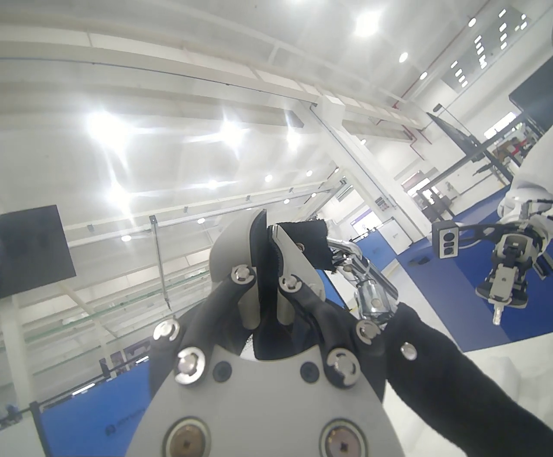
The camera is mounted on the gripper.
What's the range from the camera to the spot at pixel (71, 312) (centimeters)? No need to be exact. The spot at pixel (71, 312) sits about 438 centimeters away.
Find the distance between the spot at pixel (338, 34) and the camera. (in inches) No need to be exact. That's 147 inches.
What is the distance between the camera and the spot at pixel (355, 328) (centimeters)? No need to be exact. Around 7 centimeters.
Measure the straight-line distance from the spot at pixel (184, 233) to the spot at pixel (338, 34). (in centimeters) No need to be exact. That's roughly 531 centimeters.
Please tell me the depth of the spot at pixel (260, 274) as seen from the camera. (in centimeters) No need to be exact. 12 centimeters.
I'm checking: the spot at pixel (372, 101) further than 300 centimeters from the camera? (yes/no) Yes.
